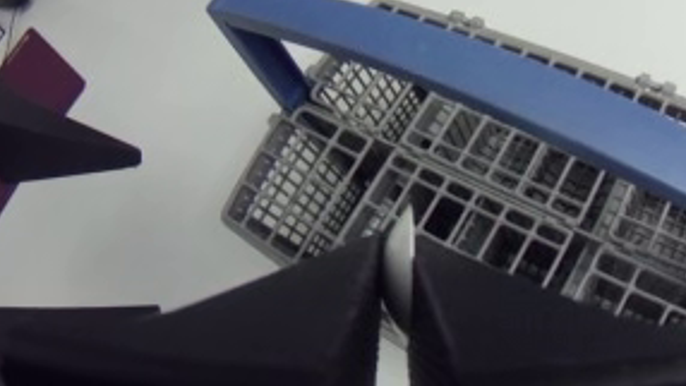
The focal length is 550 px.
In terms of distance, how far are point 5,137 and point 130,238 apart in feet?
0.78

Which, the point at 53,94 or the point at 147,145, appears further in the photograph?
the point at 53,94

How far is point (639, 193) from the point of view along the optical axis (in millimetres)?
200

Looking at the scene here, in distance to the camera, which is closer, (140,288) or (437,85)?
(437,85)

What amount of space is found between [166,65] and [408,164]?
1.201 feet

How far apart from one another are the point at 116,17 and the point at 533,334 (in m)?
0.66

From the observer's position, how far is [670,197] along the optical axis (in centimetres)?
11.0

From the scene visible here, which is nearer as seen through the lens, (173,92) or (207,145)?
(207,145)

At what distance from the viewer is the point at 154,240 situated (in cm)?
44.2

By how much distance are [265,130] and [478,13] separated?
0.20 meters

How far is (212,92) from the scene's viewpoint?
1.576 ft

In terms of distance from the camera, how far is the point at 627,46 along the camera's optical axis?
0.34 meters

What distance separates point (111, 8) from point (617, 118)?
2.132 feet

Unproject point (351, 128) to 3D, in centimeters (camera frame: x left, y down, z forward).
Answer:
(-0.4, -3.0, 25.6)

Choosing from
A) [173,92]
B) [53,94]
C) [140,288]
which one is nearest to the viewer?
[140,288]

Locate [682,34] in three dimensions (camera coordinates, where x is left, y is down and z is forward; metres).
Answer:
(-0.244, -0.107, 0.326)

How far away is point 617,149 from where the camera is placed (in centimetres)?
11.3

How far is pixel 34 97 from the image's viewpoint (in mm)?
606

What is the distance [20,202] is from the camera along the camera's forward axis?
54.3 cm

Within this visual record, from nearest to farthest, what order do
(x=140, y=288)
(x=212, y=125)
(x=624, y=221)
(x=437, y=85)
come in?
(x=437, y=85), (x=624, y=221), (x=140, y=288), (x=212, y=125)

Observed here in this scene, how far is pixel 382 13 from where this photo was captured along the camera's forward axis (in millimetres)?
150

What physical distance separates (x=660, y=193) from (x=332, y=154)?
169mm

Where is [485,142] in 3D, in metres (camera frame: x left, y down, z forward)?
(-0.064, -0.022, 0.238)
